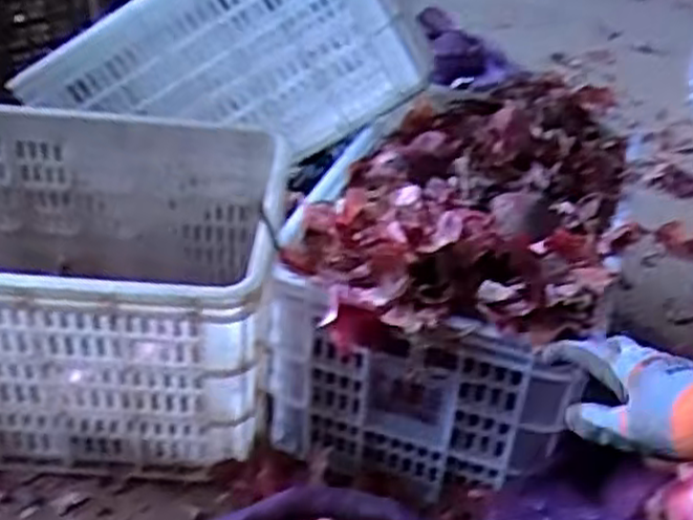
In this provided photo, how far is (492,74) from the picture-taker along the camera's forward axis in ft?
5.51

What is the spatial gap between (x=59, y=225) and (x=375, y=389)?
582 millimetres

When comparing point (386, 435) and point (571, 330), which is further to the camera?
point (386, 435)

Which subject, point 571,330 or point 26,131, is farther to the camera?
point 26,131

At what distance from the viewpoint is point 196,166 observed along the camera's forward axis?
3.712 ft

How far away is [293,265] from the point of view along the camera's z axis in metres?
0.83

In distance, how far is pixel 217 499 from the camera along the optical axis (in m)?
0.94

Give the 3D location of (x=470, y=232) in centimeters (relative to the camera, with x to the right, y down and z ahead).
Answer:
(12.5, -2.8, 79.2)

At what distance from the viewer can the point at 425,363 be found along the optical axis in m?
0.78

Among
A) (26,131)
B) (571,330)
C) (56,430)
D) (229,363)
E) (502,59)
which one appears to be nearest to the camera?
(571,330)

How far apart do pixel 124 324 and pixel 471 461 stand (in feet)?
1.32

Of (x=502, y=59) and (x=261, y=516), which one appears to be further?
(x=502, y=59)

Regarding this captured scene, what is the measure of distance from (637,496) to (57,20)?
134.5cm

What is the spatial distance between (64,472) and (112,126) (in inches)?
17.96

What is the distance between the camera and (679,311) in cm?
124.6

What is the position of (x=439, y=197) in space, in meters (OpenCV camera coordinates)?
(0.106, -0.071, 0.895)

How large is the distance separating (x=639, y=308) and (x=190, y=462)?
2.390 feet

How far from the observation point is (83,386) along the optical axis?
88.3 cm

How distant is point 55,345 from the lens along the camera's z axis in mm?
846

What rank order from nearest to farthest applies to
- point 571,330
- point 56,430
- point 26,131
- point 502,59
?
point 571,330 → point 56,430 → point 26,131 → point 502,59

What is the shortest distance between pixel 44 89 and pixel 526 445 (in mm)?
825

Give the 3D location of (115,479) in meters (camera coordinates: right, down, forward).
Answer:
(-0.273, 0.260, 0.950)

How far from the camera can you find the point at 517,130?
0.97 metres
